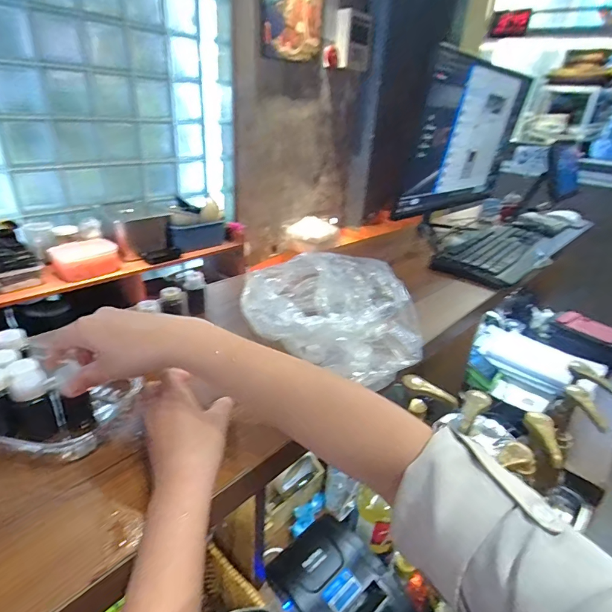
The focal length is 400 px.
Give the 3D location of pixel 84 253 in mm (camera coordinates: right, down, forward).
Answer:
(-896, -213, 1599)

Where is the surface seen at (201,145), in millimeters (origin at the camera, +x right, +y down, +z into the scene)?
(-568, -873, 2149)

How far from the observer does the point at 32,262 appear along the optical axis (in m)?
1.503

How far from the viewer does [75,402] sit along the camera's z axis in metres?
0.382

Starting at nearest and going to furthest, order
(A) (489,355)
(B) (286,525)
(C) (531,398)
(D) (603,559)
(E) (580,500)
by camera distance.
1. (D) (603,559)
2. (B) (286,525)
3. (E) (580,500)
4. (C) (531,398)
5. (A) (489,355)

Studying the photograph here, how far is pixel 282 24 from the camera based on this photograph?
2.333 meters

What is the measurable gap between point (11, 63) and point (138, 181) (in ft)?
2.013

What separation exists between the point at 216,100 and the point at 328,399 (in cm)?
226.7

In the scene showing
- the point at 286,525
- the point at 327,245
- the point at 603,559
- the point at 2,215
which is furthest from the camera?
the point at 327,245

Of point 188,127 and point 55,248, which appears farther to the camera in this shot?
point 188,127

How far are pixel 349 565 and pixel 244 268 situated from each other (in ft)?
6.098

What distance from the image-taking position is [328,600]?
0.502 meters

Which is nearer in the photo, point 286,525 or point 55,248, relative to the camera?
point 286,525

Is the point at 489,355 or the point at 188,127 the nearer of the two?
the point at 489,355

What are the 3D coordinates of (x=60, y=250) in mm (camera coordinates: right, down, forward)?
(-971, -221, 1567)

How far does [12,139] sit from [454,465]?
1.995 meters

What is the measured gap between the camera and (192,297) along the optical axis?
0.591 metres

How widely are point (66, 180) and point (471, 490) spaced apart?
202.7 cm

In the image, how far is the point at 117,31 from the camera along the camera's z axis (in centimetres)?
167.5

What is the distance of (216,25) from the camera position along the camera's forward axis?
200.4 centimetres

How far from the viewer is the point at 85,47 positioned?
1639mm

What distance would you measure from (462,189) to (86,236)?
1.503 m

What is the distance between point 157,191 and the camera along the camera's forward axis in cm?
201.1
